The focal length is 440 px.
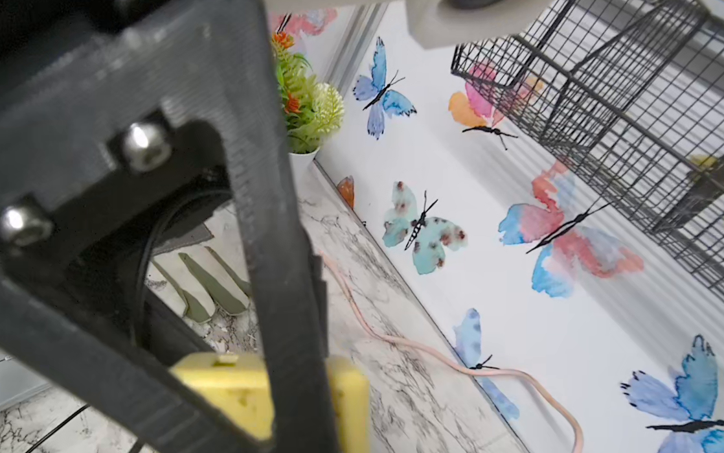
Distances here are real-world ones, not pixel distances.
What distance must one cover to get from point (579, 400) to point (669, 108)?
0.291 m

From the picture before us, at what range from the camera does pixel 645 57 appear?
476 mm

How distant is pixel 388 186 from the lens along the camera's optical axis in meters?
0.723

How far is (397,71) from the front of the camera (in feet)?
2.344

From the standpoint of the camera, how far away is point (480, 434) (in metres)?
0.514

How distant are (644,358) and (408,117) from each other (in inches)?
16.10

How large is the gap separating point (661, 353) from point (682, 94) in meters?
0.228

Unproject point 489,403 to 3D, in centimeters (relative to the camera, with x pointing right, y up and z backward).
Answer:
(15.7, -21.1, -56.8)

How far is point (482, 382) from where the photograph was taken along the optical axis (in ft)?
1.967

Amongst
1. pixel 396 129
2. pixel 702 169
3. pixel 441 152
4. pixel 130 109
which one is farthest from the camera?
pixel 396 129

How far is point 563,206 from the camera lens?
0.555m

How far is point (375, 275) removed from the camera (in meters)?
0.638

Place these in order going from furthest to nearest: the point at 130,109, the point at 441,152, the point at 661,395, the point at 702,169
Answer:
1. the point at 441,152
2. the point at 661,395
3. the point at 702,169
4. the point at 130,109

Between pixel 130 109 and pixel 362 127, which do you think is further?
pixel 362 127

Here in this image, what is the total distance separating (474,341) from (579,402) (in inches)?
5.33

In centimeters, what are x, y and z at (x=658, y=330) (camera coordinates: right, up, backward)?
(29.0, -10.2, -49.2)

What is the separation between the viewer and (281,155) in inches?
2.42

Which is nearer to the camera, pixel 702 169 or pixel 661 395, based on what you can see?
pixel 702 169

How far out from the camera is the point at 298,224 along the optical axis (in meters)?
0.065

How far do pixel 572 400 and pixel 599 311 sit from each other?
4.03 inches

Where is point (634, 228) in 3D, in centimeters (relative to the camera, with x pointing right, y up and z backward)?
(27.3, -0.7, -51.2)

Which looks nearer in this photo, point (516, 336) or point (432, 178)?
point (516, 336)

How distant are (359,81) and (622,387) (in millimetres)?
540
